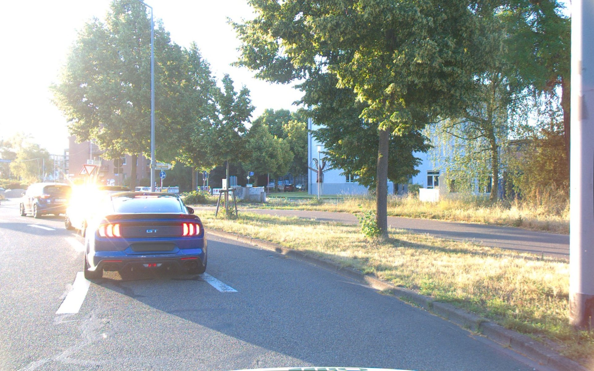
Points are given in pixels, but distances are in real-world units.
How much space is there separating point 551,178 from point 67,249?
24.2 meters

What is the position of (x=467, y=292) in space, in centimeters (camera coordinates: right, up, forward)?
(210, -133, 632)

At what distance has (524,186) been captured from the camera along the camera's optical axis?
32.4 meters

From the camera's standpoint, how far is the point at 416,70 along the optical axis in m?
9.76

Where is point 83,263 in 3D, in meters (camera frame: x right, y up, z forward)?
(-3.93, -1.39, 9.01)

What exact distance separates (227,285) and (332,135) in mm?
18657

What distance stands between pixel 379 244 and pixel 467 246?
77.0 inches

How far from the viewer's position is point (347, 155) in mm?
27151

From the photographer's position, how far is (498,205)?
19.6 m

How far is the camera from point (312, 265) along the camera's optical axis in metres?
9.31

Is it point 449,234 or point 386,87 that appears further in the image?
point 449,234

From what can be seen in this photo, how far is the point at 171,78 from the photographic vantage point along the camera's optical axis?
27.9 metres

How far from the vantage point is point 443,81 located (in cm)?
1011

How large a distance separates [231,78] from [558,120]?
594 inches

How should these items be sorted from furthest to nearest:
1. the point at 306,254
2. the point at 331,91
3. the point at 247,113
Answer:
the point at 247,113 > the point at 331,91 > the point at 306,254

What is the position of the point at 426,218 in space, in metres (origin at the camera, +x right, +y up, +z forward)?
(4.67, -1.29, 18.73)

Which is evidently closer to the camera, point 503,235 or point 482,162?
point 503,235

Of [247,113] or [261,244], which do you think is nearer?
[261,244]

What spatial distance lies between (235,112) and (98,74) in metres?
10.2

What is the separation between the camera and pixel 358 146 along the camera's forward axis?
25103 mm

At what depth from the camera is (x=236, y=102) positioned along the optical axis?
2011cm

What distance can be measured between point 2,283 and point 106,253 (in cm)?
156

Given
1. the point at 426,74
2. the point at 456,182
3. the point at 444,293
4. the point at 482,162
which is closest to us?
the point at 444,293
